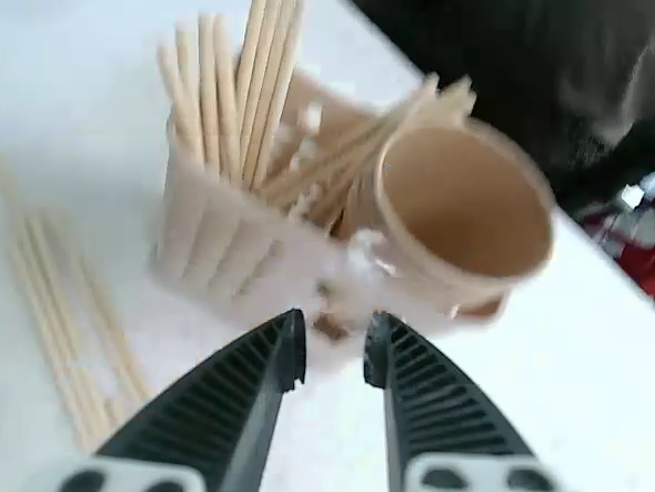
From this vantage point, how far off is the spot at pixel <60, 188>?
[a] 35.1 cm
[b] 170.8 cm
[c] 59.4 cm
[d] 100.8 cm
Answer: a
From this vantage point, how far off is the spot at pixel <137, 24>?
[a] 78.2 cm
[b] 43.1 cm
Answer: b
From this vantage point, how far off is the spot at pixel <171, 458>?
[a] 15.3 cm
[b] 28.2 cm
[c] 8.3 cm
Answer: c
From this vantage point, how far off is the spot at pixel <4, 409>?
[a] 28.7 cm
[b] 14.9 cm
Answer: a
